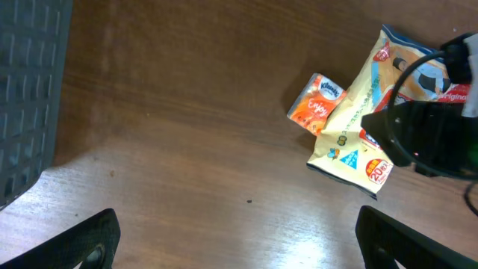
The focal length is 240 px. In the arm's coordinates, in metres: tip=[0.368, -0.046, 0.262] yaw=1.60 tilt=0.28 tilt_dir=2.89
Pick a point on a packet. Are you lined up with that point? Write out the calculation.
Packet: at (323, 94)
Where the gripper would land: (225, 123)
Gap right in the image ≈ 0.135 m
Gap up in the image ≈ 0.045 m
Image right, in the arm's axes = (cos(yaw), sin(yaw)) = (cos(1.60), sin(1.60)) = (-0.029, 1.000)
Image up, in the arm's axes = (-sin(yaw), cos(yaw)) = (-1.000, -0.029)
Move = gap right * image right + gap up * image up = 0.135 * (-0.029, 1.000) + 0.045 * (-1.000, -0.029) = (-0.049, 0.134) m
Goal = tip + move = (0.368, -0.046) + (-0.049, 0.134) = (0.319, 0.088) m
Length of the move = sqrt((-0.049)^2 + 0.134^2) = 0.143 m
Lined up (within 0.02 m)? 0.143 >= 0.02, so no
